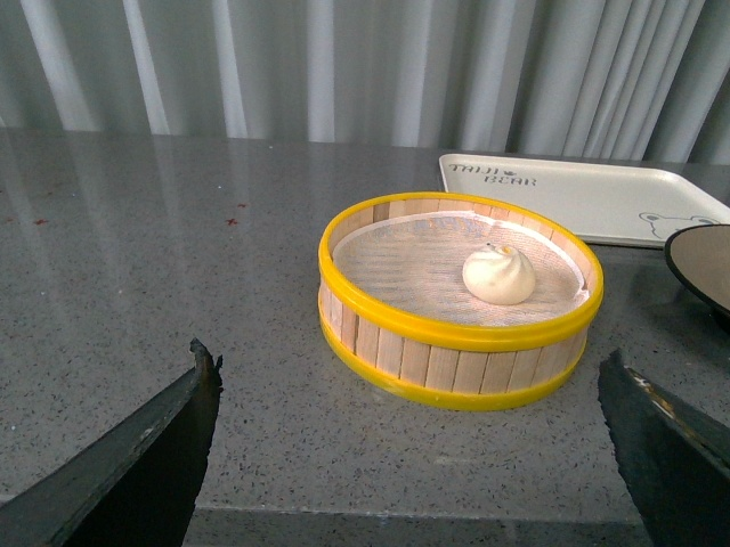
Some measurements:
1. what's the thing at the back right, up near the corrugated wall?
It's a shallow off-white tray with TAIJI BEAR printed on it.
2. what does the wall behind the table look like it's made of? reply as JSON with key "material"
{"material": "corrugated metal"}
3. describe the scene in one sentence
A round steamer basket with a single bun in it sits on a speckled grey tabletop, with a pale tray and part of a dark round object to the right, a corrugated wall behind, and dark gripper fingers at the lower edges.
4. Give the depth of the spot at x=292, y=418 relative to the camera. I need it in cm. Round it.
Around 29 centimetres.
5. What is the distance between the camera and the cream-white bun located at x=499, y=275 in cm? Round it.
The depth is 35 centimetres.
